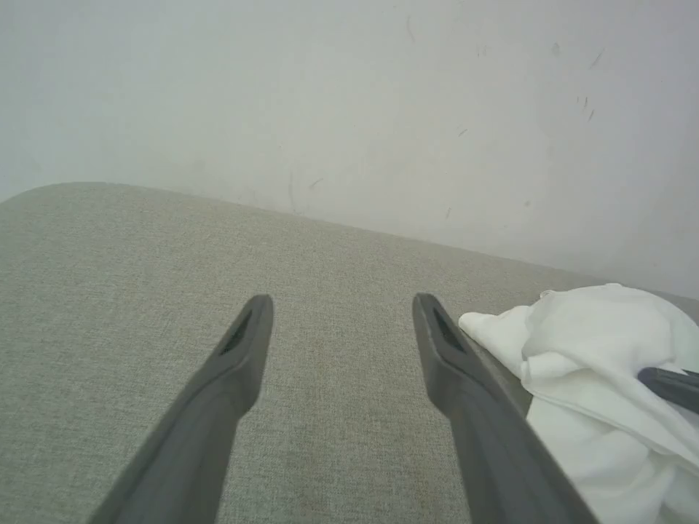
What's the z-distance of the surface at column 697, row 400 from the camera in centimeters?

Roughly 15.0 cm from the viewpoint.

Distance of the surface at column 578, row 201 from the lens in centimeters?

About 60.1 cm from the camera.

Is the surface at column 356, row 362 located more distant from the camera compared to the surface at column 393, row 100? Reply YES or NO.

NO

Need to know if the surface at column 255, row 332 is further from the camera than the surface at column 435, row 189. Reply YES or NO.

NO

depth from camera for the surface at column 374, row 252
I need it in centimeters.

It's 38.8 cm away.

